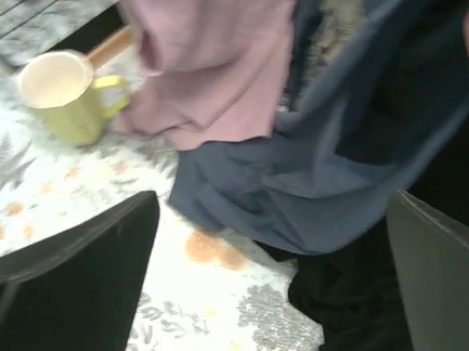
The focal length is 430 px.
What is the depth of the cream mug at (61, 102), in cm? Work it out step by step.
True span ≈ 8.9 cm
Endpoints: (44, 124), (91, 66)
Span in the image = sqrt((91 - 44)^2 + (124 - 66)^2) = 75 px
Distance from the camera = focal length * true span / span in the image = 430 * 8.9 / 75 = 51.0 cm
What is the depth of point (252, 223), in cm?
46.2
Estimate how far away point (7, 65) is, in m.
0.559
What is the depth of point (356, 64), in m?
0.277
